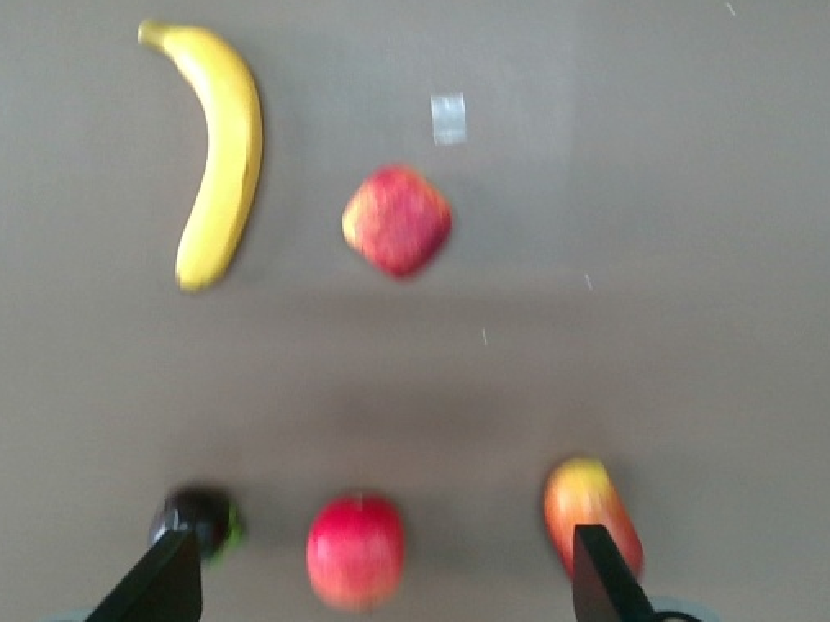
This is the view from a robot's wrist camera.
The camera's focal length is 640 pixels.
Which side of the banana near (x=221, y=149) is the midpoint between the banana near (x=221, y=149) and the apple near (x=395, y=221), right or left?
Right
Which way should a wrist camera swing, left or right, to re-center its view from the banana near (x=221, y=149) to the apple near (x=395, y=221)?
Right
